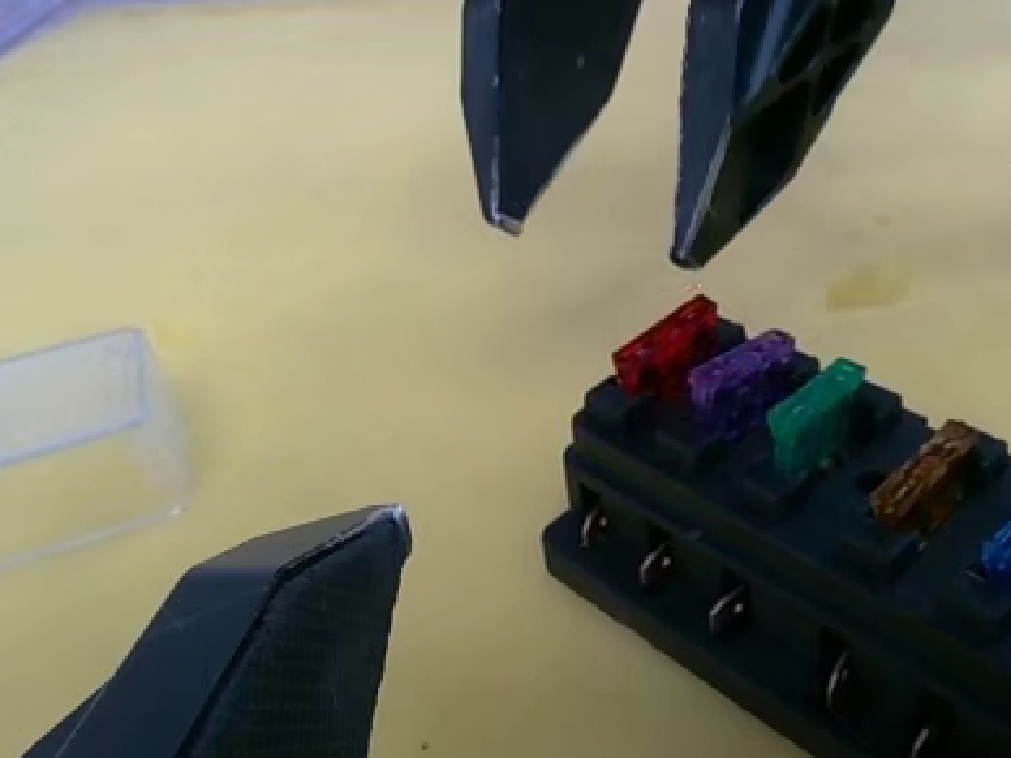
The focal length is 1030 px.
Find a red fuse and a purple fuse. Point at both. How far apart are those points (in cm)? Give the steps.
Red fuse: pixel (655, 360), depth ≈ 16.2 cm
Purple fuse: pixel (743, 381), depth ≈ 15.8 cm
Offset in the image plane ≈ 1.4 cm
Depth offset = 16.2 - 15.8 = 0.4 cm
Straight-line distance = sqrt(offset in the image plane^2 + depth offset^2) = sqrt(1.4^2 + 0.4^2) = 1.5 cm
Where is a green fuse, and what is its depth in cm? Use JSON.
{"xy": [811, 420], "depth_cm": 14.9}
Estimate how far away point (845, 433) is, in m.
0.157
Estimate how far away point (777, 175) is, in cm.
14.9
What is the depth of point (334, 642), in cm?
8.2
